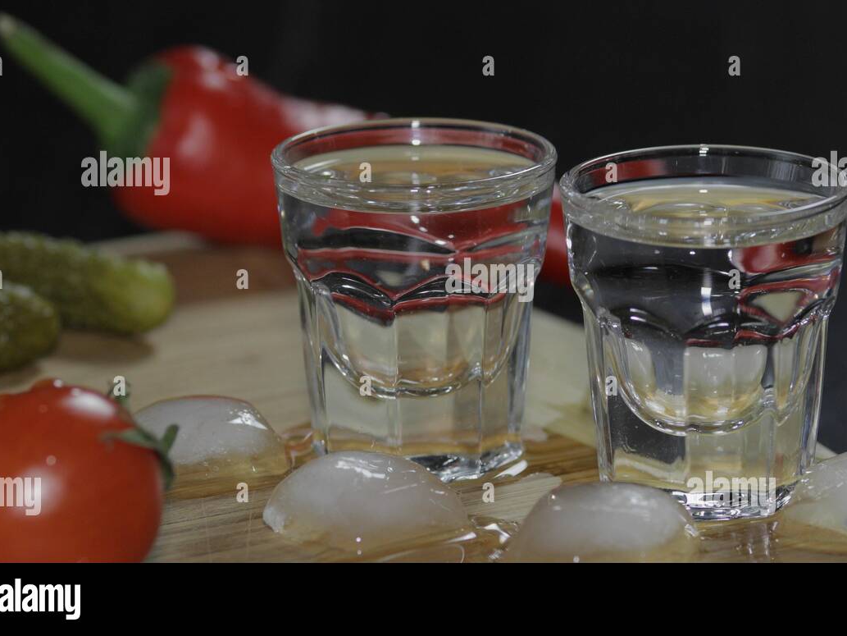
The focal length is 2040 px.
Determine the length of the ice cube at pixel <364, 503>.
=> ~3.2 centimeters
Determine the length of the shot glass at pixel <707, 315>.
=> ~6.2 centimeters
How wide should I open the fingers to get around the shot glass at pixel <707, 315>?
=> ~4.1 centimeters
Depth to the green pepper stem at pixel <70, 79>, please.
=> ~51.8 centimeters
